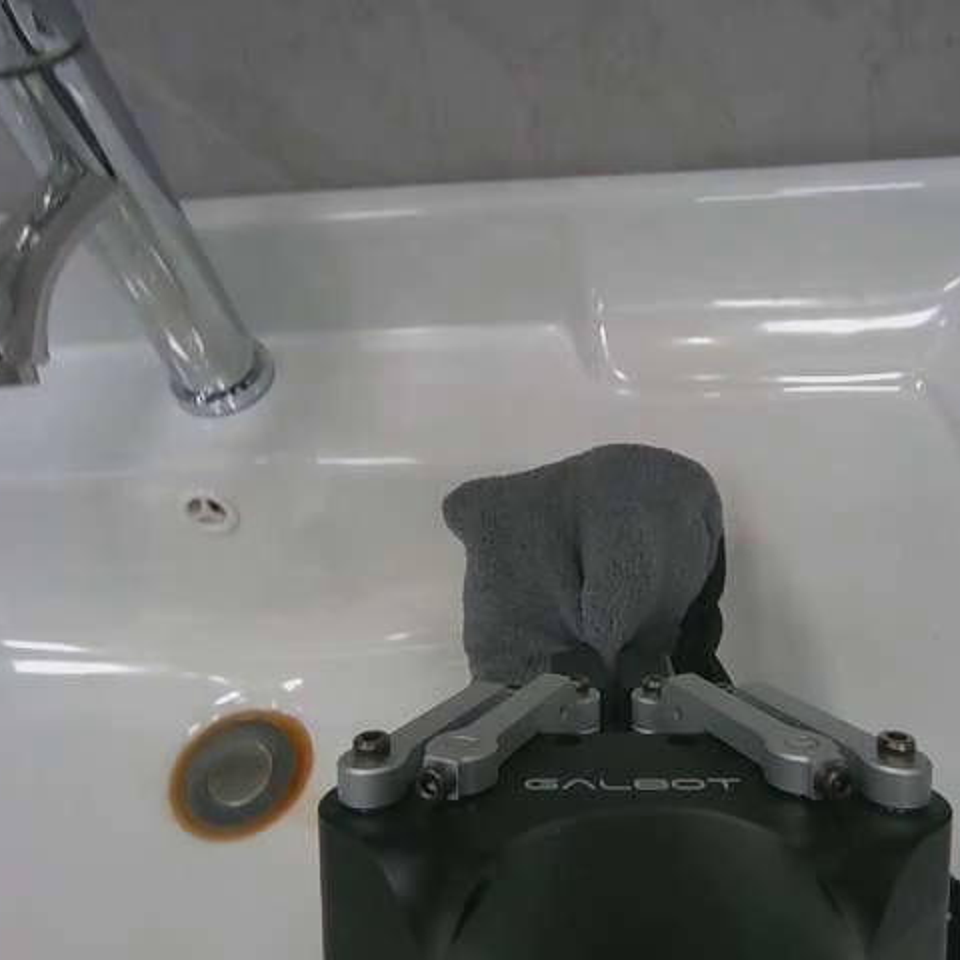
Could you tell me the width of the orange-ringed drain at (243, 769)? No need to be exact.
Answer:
71 mm
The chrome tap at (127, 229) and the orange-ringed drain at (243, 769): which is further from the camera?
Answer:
The orange-ringed drain
